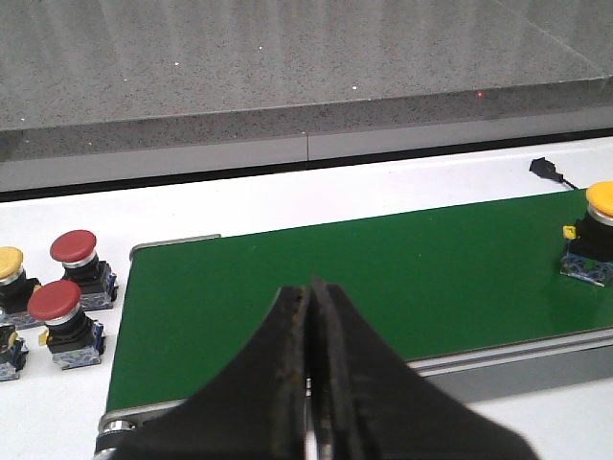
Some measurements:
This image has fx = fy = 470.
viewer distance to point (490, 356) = 32.7 cm
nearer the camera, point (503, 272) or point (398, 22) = point (503, 272)
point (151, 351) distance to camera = 33.0 cm
